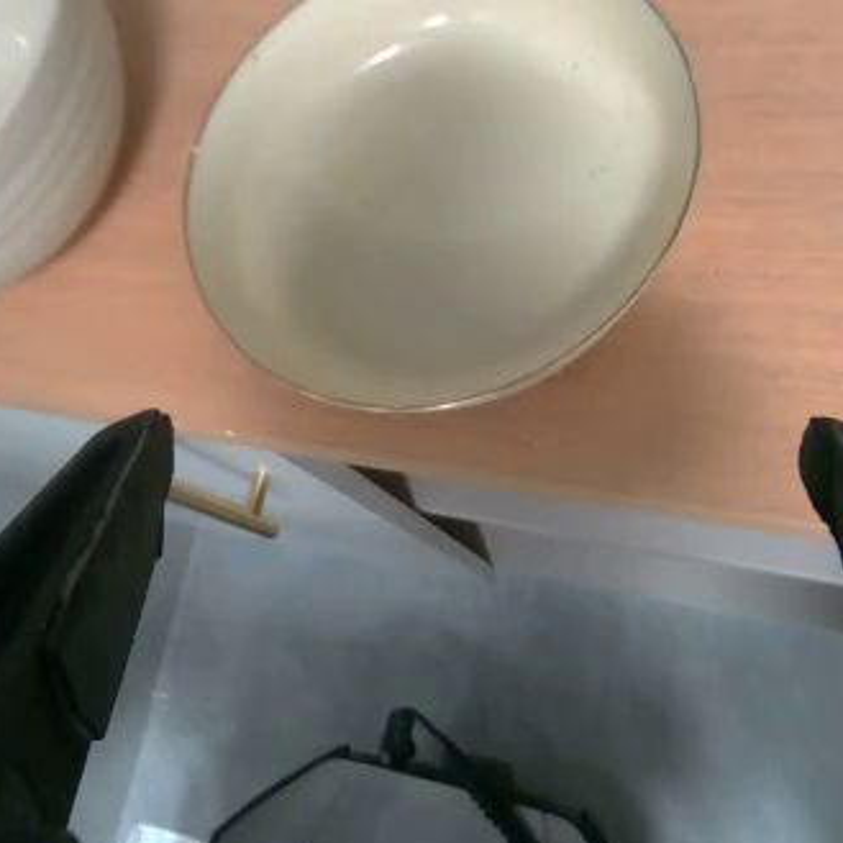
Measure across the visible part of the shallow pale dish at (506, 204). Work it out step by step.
Physical size: about 15.6 cm
Edge pixels: (188, 204), (685, 204)
Size in pixels = 685 - 188 = 497 px
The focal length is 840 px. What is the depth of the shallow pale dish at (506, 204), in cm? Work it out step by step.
Distance = focal length * physical size / size in pixels = 840 * 15.6 / 497 = 26.4 cm
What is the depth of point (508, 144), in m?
0.274
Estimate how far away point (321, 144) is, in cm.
29.4
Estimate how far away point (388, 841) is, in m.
0.735
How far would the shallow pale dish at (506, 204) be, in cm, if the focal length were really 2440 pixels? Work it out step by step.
Distance = focal length * physical size / size in pixels = 2440 * 15.6 / 497 = 76.6 cm
